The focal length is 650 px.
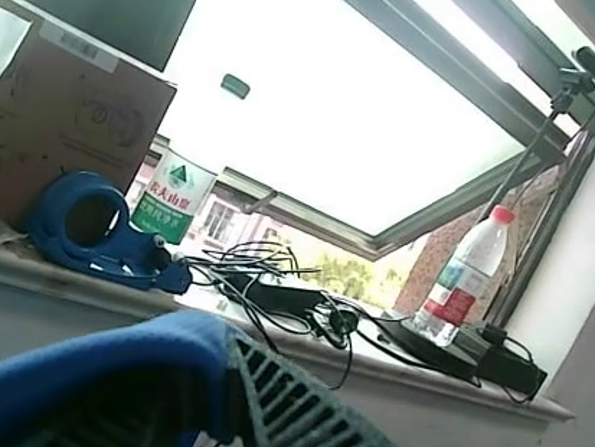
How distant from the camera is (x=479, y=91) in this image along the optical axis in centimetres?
120.4

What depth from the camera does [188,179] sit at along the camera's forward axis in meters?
0.72

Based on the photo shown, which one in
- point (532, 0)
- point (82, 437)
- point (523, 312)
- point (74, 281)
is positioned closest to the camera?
point (82, 437)

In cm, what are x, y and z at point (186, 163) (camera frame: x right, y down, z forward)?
(-12.2, -6.6, 71.3)

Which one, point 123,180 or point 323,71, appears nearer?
point 123,180

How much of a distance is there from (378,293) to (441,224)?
0.735 ft

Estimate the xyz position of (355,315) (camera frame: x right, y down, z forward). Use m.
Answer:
(0.080, 0.127, 0.917)

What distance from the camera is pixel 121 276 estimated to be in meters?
0.63

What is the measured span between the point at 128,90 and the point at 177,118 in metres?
0.13

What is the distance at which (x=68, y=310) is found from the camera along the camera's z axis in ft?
2.00

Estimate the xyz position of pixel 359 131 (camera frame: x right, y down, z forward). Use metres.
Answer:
(0.120, -0.178, 1.292)

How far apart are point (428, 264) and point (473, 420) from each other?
0.51m

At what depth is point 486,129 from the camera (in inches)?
54.27

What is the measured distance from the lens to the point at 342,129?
1.27m

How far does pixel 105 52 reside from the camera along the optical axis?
0.61 metres

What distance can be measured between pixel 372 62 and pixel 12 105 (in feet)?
2.33

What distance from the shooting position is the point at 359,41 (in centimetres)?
109.5

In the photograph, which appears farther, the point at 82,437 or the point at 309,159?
the point at 309,159

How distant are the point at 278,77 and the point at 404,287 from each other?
2.303 feet

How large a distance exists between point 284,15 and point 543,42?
1.545ft

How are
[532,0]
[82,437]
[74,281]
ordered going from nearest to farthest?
1. [82,437]
2. [74,281]
3. [532,0]

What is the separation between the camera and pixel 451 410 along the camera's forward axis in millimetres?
1089
